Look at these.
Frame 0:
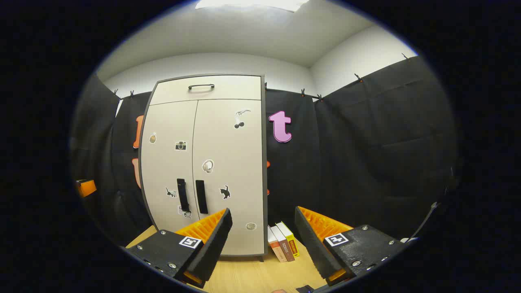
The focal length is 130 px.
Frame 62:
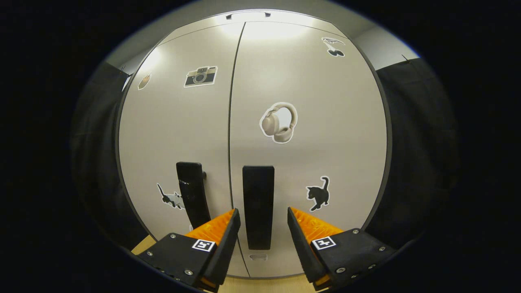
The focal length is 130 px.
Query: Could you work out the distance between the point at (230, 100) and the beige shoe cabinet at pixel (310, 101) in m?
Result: Roughly 0.106 m
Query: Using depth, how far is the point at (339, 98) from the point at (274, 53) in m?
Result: Roughly 0.127 m
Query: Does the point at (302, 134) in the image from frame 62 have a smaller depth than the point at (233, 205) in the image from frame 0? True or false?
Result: True
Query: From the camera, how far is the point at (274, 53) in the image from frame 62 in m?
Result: Roughly 0.151 m
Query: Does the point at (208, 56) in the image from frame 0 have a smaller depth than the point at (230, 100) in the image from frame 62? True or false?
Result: False
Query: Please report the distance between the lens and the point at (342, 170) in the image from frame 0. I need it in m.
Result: Roughly 0.938 m
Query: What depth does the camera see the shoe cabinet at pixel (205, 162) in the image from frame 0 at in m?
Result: Roughly 0.446 m
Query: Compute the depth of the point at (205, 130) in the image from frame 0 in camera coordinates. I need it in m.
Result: Roughly 0.462 m
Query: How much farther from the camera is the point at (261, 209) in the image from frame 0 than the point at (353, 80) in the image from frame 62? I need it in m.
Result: 0.309 m
